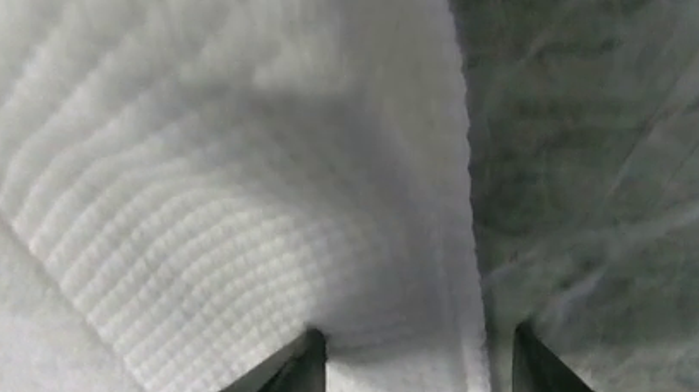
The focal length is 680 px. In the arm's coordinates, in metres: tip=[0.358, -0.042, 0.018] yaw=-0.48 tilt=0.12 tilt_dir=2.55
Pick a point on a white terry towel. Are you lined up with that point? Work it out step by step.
White terry towel: pixel (173, 122)
Going straight down, the gripper lands at: (416, 347)
Gap right in the image ≈ -0.036 m
Gap up in the image ≈ 0.060 m
Image right, in the arm's axes = (cos(yaw), sin(yaw)) = (cos(-0.48), sin(-0.48)) = (0.887, -0.462)
Image up, in the arm's axes = (-sin(yaw), cos(yaw)) = (0.462, 0.887)
Move = gap right · image right + gap up · image up = -0.036 · (0.887, -0.462) + 0.060 · (0.462, 0.887) = (-0.004, 0.070) m
Target = tip + move = (0.358, -0.042) + (-0.004, 0.070) = (0.354, 0.028) m
Length of the move = √((-0.004)² + 0.070²) = 0.070 m
Lined up (within 0.02 m)? 0.070 ≥ 0.02, so no
